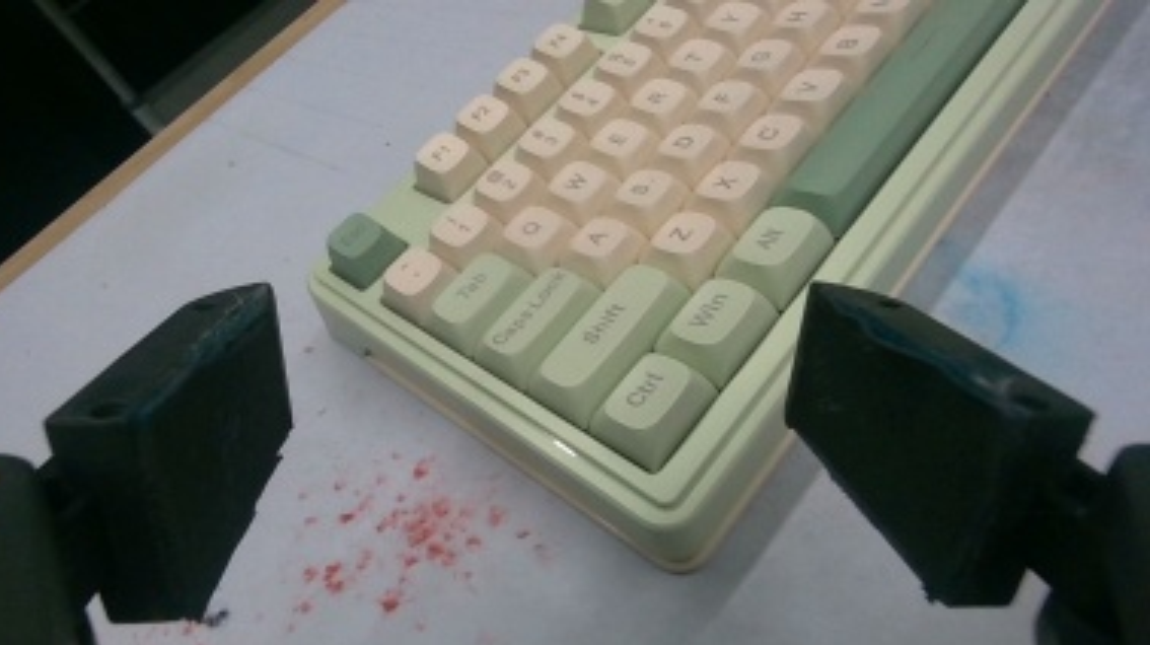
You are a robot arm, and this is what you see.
### How far should the jaws open to grab the Ctrl key seen at 658,403?
Roughly 1.7 cm

### Find the depth of the keyboard seen at 716,150.
Roughly 17.2 cm

### What distance is there between the keyboard seen at 716,150 and the green space bar seen at 835,184?
Roughly 3.3 cm

### What's the depth of the green space bar seen at 835,184 in this frame?
Roughly 15.0 cm

